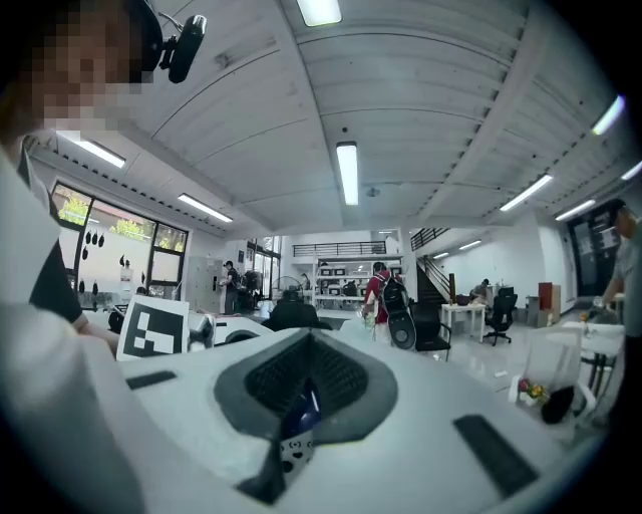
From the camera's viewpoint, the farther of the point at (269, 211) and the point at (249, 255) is the point at (249, 255).
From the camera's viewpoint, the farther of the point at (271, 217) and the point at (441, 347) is the point at (271, 217).
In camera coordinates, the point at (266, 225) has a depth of twelve feet.
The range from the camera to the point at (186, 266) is eleven feet.
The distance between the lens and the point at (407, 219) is eleven feet.
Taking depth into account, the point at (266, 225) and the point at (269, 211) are two feet apart.
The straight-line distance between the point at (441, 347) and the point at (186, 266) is eighteen feet.
